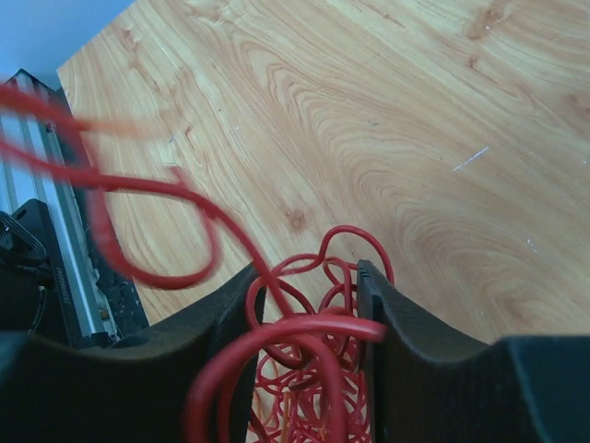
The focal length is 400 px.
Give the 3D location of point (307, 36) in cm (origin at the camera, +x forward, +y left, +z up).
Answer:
(29.6, -1.0, 13.9)

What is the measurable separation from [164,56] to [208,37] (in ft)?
0.16

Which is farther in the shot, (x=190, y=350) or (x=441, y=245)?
(x=441, y=245)

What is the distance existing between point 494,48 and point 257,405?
241 mm

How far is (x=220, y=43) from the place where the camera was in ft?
1.11

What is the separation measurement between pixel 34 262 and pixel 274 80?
0.22 meters

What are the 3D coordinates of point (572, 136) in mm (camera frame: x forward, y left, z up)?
(187, -140, 43)

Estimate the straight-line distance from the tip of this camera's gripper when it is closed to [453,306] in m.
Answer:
0.08

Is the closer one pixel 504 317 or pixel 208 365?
pixel 208 365

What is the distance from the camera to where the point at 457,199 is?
0.20 metres

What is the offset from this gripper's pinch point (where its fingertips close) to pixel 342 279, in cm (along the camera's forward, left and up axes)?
(6.3, -1.9, -1.2)

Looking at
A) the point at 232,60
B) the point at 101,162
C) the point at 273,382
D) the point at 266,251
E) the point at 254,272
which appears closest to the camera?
the point at 254,272

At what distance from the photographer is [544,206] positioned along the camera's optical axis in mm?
181

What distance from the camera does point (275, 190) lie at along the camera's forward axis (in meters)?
0.26

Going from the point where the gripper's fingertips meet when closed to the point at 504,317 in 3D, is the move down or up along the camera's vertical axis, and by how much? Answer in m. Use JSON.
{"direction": "down", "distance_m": 0.025}

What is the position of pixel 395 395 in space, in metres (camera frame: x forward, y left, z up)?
(0.064, -0.017, -0.029)

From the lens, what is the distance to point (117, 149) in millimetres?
343

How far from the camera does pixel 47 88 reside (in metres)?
0.49

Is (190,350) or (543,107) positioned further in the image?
(543,107)

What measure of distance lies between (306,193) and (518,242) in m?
0.12

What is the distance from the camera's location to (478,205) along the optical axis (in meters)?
0.20

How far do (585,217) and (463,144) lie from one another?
70 millimetres

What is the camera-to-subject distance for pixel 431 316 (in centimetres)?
9.1

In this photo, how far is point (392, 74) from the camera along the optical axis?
9.82 inches

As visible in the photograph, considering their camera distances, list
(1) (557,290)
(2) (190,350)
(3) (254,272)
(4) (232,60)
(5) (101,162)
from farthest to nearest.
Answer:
(5) (101,162) → (4) (232,60) → (1) (557,290) → (3) (254,272) → (2) (190,350)

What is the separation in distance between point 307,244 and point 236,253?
0.05m

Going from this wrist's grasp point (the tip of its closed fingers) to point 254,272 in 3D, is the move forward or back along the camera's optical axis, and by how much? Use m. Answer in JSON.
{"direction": "back", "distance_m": 0.019}
